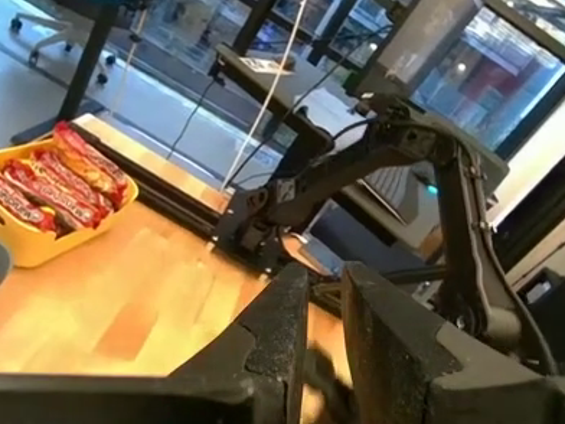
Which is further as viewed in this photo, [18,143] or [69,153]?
[18,143]

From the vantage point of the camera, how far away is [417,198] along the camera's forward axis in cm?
146.0

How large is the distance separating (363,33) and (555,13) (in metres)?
1.422

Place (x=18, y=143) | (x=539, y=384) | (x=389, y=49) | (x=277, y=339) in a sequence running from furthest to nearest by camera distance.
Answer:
(x=18, y=143) > (x=389, y=49) > (x=277, y=339) > (x=539, y=384)

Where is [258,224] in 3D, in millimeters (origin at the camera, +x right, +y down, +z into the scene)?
(-42, 21, 816)

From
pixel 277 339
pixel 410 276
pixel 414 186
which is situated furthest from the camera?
pixel 414 186

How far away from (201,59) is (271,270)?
3067mm

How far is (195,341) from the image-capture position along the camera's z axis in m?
0.639

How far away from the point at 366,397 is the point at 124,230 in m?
0.698

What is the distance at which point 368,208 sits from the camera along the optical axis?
4.006 feet

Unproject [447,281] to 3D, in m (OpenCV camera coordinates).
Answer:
(0.168, 0.071, 0.479)

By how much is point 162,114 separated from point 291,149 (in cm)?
211.6

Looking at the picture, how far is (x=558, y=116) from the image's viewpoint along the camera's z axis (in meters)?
3.475

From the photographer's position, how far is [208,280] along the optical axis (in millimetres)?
750

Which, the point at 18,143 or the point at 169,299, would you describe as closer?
the point at 169,299

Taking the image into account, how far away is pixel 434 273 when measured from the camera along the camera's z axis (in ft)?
2.616

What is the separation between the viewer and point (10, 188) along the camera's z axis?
53.5 cm

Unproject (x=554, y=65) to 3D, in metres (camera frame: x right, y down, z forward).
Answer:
(2.065, -1.112, 3.502)

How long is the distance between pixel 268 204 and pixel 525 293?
3411 mm

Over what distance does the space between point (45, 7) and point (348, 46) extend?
223.5 centimetres

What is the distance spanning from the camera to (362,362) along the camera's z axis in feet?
0.286

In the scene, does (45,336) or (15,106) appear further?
(15,106)

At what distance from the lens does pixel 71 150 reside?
24.33 inches
